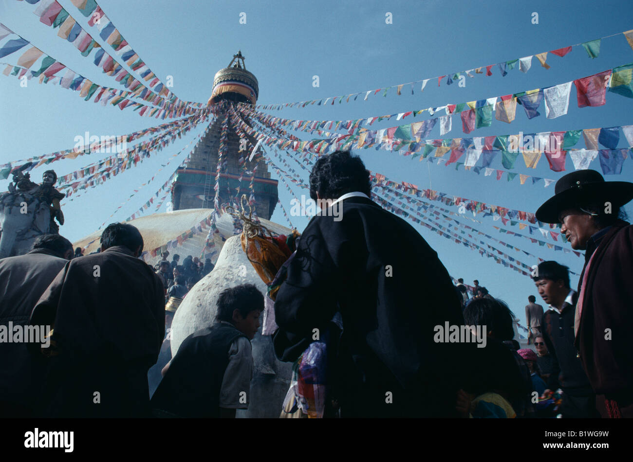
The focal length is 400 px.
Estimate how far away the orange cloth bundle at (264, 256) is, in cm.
235.0
